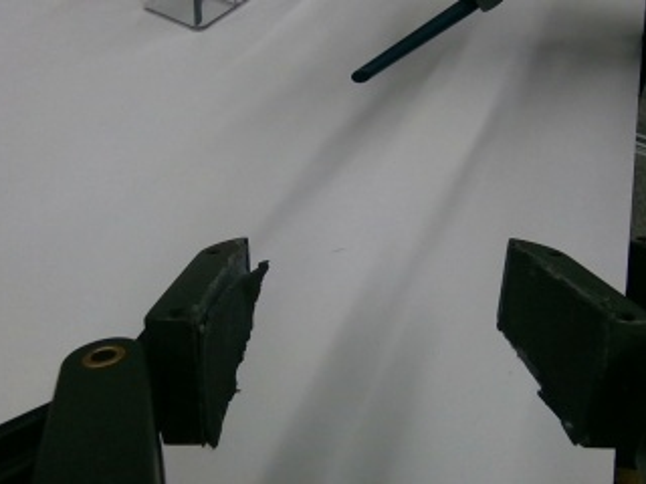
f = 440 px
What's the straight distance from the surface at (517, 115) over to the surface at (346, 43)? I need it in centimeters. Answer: Around 13.2 centimeters, point to point.
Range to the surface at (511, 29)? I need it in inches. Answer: I'd estimate 13.3 inches.
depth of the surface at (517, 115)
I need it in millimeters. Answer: About 279 millimeters from the camera.
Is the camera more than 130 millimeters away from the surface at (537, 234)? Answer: Yes.
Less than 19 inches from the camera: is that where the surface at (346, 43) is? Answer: Yes.
